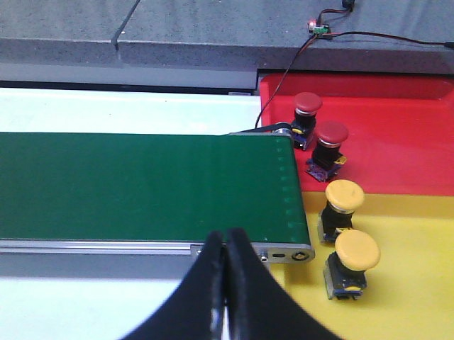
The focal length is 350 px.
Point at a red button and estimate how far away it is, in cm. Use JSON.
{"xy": [308, 102], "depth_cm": 45.7}
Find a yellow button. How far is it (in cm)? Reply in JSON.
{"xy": [357, 249], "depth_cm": 30.5}
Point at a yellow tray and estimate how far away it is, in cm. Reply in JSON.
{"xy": [406, 302], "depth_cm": 34.9}
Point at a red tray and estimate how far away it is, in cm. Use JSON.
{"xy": [398, 117], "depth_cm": 55.3}
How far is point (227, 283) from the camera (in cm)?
9.3
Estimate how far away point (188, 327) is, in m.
0.064
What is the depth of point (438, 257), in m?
0.384
